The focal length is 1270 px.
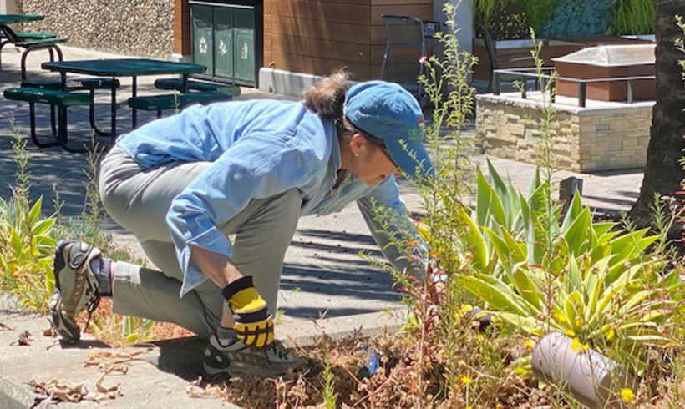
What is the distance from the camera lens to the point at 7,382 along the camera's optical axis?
3.66m

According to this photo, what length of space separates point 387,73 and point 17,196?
9.97m

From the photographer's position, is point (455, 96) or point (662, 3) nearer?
point (455, 96)

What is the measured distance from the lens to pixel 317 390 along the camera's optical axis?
363 cm

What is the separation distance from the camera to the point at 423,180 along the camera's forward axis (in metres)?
3.58

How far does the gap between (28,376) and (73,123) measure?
9.88 m

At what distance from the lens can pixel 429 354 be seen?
354 cm

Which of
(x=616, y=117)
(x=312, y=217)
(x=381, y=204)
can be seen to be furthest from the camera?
(x=616, y=117)

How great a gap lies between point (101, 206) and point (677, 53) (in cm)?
377

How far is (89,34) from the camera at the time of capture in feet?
73.1

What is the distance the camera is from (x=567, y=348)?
327 centimetres

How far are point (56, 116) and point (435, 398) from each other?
10857mm

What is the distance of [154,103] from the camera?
11.1 metres

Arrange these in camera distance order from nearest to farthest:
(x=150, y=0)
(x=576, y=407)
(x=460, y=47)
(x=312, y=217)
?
(x=576, y=407) < (x=312, y=217) < (x=460, y=47) < (x=150, y=0)

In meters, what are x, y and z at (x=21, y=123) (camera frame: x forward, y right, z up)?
(13.15, -3.32, 0.84)

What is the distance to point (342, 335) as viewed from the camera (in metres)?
4.23

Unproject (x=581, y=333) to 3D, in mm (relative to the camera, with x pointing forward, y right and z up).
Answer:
(3479, 655, -353)

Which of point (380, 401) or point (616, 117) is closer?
point (380, 401)

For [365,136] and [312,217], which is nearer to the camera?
[365,136]

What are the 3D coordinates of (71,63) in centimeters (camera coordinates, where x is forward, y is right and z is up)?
(1155, -246, 128)

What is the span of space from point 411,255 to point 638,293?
0.66m

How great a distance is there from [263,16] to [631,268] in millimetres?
13492

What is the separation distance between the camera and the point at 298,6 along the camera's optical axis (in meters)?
16.1
